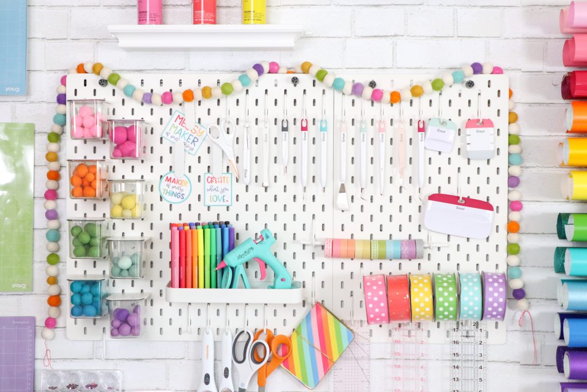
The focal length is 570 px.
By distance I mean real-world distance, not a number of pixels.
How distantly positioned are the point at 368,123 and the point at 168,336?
818 mm

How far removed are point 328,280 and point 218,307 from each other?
0.32 meters

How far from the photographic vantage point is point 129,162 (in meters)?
1.60

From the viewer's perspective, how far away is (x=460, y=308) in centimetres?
148

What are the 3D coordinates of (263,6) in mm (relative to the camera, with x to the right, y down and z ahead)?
(-80, -505, 1517)

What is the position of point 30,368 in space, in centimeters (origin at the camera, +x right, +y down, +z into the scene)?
(-75, 49, 163)

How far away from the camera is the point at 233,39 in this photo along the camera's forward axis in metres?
1.53

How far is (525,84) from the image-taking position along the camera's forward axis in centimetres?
158

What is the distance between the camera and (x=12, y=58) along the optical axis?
5.31 ft

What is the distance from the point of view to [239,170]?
5.25 feet

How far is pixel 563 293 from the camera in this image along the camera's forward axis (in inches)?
59.5

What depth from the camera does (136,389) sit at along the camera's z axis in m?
1.63

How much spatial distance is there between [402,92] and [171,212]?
724 mm

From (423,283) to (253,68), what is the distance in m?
0.74

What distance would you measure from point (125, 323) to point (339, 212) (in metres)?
0.65

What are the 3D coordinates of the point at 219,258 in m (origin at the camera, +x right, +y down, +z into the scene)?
(-0.20, 0.17, 1.52)

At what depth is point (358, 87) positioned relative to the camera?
1552 millimetres

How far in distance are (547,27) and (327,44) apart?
611mm
